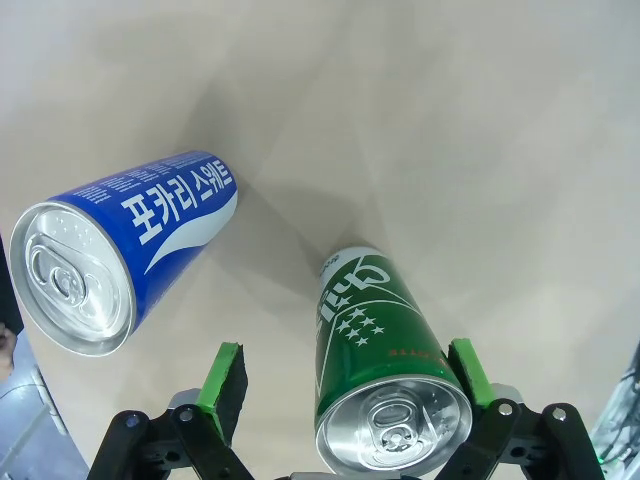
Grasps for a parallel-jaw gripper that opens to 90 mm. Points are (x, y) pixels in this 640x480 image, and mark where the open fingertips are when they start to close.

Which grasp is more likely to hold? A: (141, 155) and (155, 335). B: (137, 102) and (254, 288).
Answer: A

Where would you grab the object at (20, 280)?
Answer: [[63, 164], [165, 331]]

